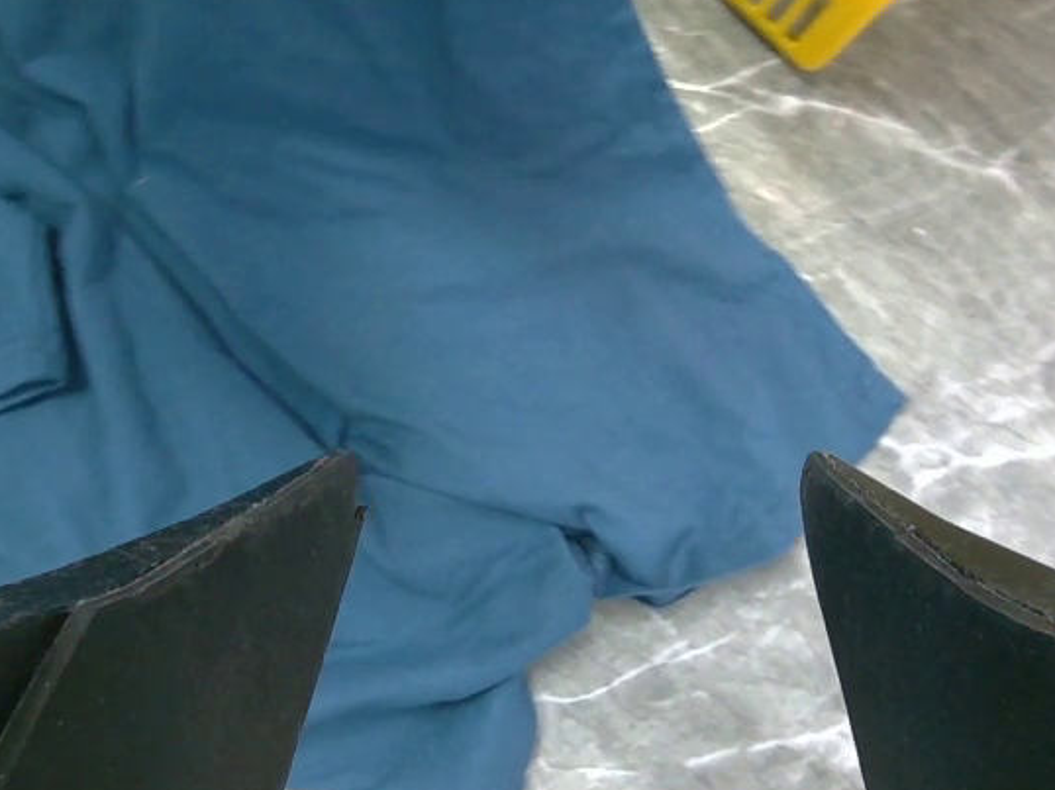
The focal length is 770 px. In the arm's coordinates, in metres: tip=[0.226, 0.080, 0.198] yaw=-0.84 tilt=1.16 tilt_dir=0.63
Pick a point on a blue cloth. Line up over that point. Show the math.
Blue cloth: pixel (357, 179)
Going straight down, the gripper lands at: (500, 533)
Gap right in the image ~ -0.071 m
Gap up in the image ~ 0.155 m
Image right, in the arm's axes = (cos(yaw), sin(yaw)) = (cos(-0.84), sin(-0.84)) = (0.667, -0.745)
Image up, in the arm's axes = (-sin(yaw), cos(yaw)) = (0.745, 0.667)
Move = gap right * image right + gap up * image up = -0.071 * (0.667, -0.745) + 0.155 * (0.745, 0.667) = (0.068, 0.156) m
Goal = tip + move = (0.226, 0.080) + (0.068, 0.156) = (0.294, 0.236) m
Length of the move = sqrt(0.068**2 + 0.156**2) = 0.170 m
Lined up before the move (within 0.02 m)? 0.170 >= 0.02, so no
